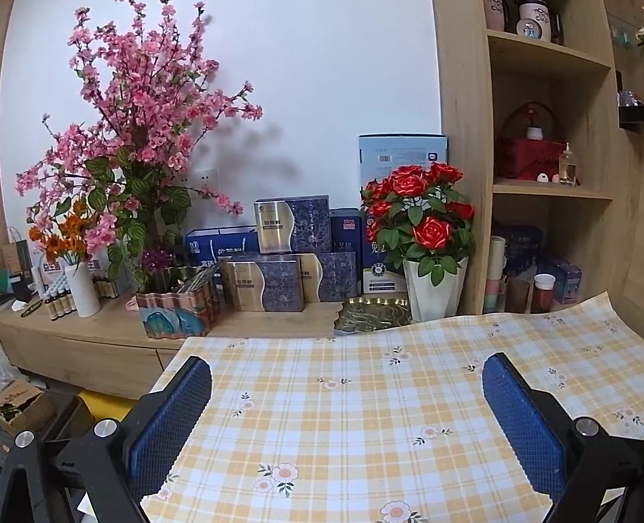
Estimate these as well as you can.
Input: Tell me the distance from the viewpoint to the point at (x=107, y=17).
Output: 0.927 metres
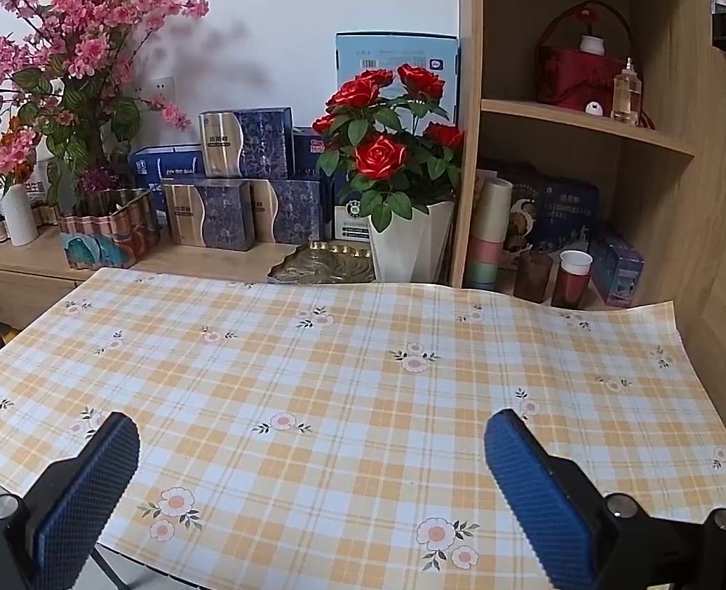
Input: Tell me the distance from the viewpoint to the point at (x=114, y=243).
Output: 0.871 metres
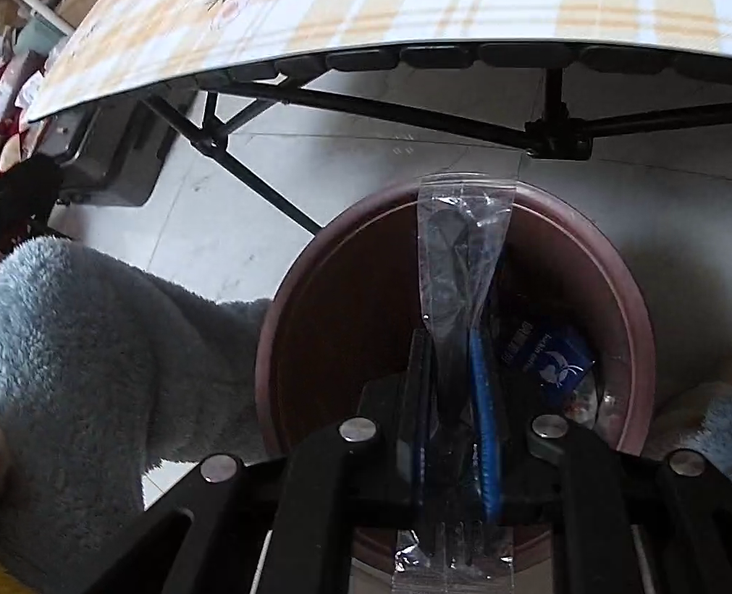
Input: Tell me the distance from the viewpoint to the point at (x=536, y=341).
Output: 0.400 metres
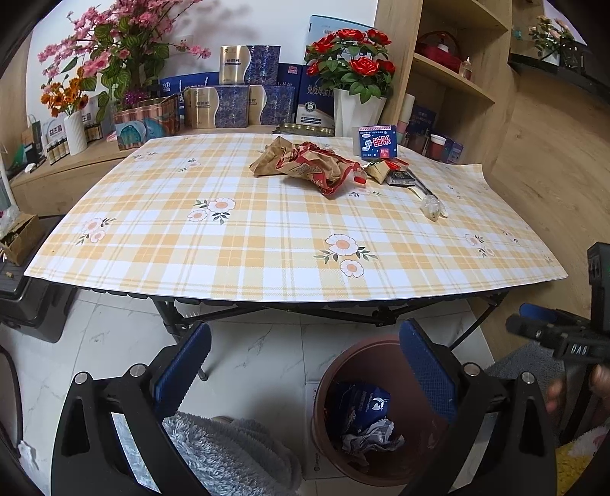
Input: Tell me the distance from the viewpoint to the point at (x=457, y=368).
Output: 0.064 metres
